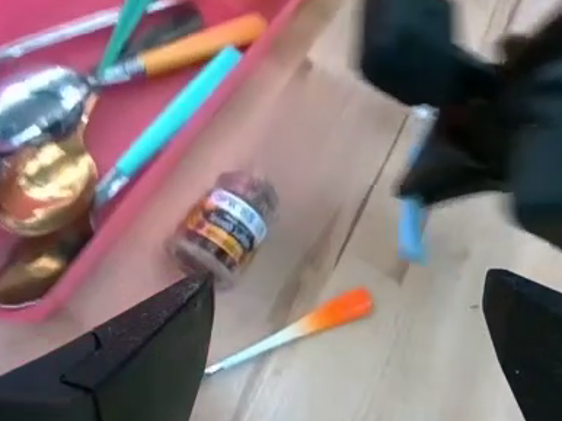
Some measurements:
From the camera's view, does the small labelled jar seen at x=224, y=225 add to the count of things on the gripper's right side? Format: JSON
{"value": "no"}
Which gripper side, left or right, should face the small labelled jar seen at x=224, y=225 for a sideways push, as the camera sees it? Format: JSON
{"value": "left"}
